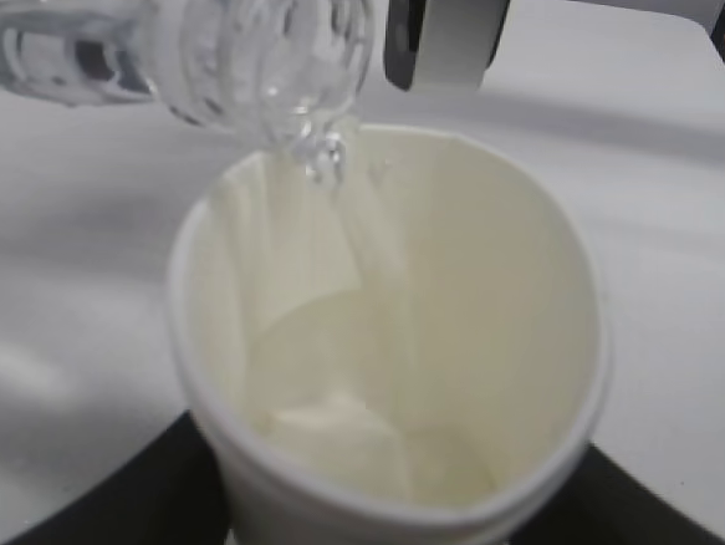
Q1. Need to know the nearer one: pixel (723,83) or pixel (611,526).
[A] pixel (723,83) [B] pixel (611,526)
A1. [B] pixel (611,526)

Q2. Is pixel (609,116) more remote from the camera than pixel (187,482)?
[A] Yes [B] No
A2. [A] Yes

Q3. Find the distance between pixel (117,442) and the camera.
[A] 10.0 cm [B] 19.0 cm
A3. [B] 19.0 cm

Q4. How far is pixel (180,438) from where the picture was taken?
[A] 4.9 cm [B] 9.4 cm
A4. [B] 9.4 cm

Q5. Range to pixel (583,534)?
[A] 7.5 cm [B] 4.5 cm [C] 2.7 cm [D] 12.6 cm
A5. [A] 7.5 cm

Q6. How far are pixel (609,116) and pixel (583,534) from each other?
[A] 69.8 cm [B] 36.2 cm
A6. [B] 36.2 cm

